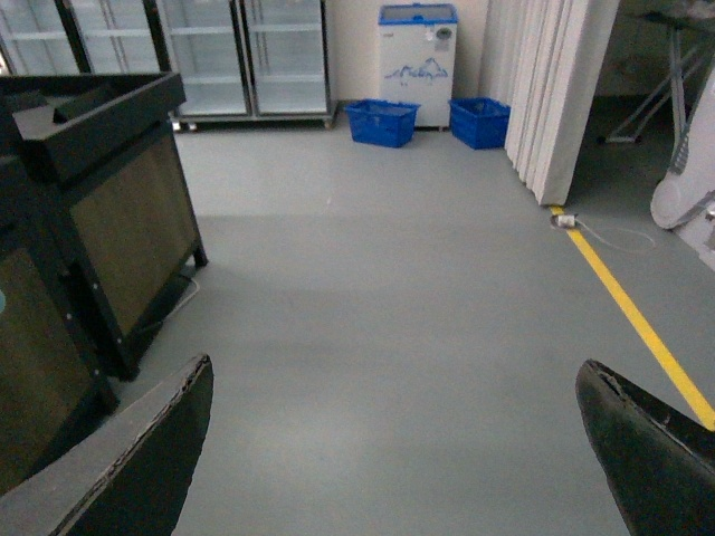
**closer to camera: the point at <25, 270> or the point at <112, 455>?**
point at <112, 455>

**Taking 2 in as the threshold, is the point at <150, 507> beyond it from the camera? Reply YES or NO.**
YES

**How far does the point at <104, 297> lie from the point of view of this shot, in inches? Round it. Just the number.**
43

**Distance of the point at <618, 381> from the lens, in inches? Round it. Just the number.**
3

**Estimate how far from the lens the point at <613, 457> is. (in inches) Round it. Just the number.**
3

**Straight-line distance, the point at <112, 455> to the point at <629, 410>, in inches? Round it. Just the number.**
4

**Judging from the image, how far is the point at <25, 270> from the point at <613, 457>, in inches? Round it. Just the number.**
42

